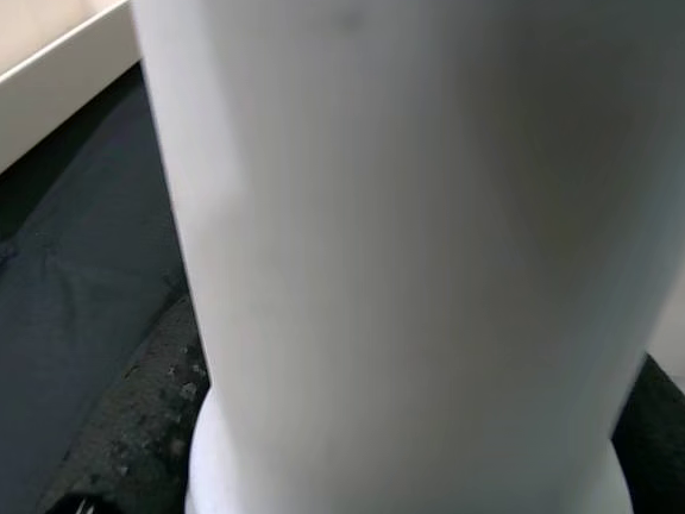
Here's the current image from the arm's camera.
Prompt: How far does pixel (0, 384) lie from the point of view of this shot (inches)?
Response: About 6.1 in

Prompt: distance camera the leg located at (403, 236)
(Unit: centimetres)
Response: About 5.3 cm

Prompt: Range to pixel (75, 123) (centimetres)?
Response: About 23.5 cm

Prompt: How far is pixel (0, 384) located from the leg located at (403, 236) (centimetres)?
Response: About 16.0 cm

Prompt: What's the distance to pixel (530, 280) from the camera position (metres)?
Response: About 0.056 m

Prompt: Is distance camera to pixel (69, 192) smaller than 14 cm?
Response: No

